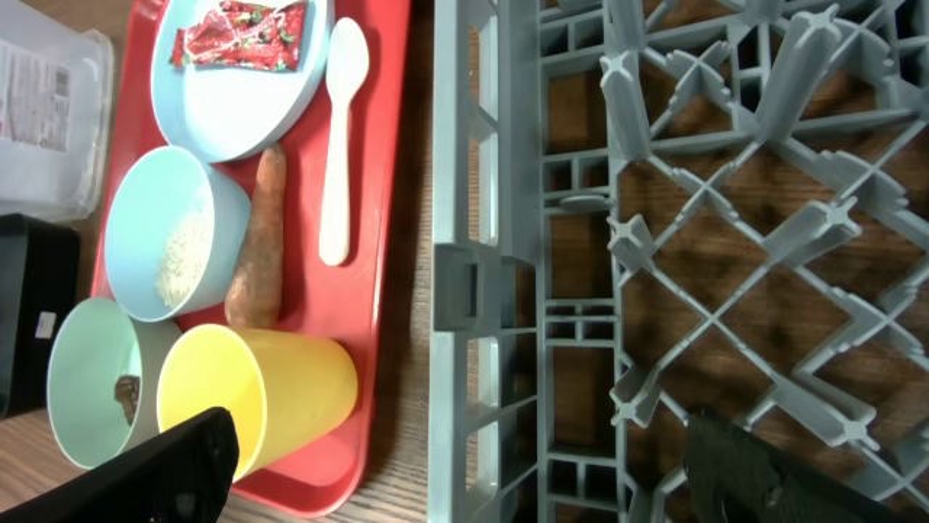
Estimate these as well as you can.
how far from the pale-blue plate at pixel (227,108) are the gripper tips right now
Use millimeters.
About 357 mm straight-line.

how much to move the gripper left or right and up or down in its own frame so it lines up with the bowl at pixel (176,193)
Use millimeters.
Move 211 mm left and 28 mm down.

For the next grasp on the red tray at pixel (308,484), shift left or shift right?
Left!

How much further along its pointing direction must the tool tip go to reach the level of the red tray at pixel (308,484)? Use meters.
It's 0.14 m.

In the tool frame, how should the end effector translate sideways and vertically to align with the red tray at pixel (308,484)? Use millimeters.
You'd move 96 mm left and 179 mm down.

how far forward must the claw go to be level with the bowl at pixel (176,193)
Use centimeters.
I'd say 26 cm.

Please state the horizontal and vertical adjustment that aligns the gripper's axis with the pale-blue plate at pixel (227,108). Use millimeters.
Move 182 mm left and 28 mm up.

